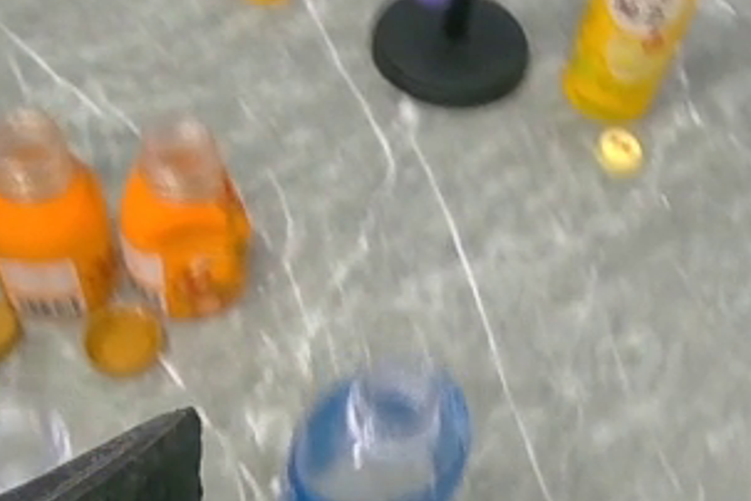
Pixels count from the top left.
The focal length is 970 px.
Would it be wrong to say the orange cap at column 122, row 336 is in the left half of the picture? no
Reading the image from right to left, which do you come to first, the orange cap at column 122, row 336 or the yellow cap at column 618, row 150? the yellow cap
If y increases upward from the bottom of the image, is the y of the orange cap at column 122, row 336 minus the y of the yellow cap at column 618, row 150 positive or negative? negative
